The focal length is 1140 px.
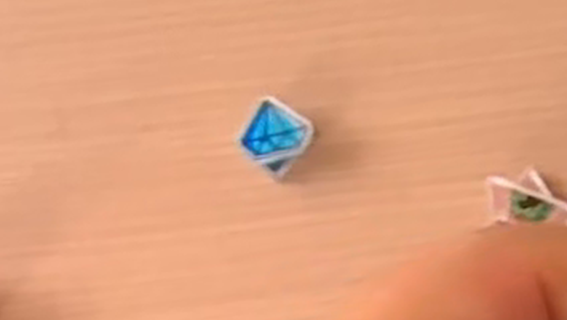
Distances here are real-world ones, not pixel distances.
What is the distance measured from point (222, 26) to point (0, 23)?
0.160 feet

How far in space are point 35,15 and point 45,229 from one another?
49 millimetres

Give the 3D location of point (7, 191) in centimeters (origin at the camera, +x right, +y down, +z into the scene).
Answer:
(-5.6, 0.6, 24.3)

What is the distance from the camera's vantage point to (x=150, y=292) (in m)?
0.23

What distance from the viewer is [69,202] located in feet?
0.79

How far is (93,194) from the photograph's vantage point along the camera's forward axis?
9.52 inches

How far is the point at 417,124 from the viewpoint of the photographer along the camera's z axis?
0.24 m

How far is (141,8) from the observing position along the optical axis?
0.26 meters

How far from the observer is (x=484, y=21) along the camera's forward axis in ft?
0.80

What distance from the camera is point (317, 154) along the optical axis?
9.40 inches

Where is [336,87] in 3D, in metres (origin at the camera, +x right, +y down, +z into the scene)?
(0.011, -0.015, 0.243)

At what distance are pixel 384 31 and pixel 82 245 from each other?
7.7 cm

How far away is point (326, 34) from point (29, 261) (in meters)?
0.08

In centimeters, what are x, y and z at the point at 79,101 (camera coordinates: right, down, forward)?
(-4.3, -1.2, 24.8)

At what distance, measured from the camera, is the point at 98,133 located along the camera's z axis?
0.25m

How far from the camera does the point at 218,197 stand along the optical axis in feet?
0.78

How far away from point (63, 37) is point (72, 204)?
3.8 centimetres
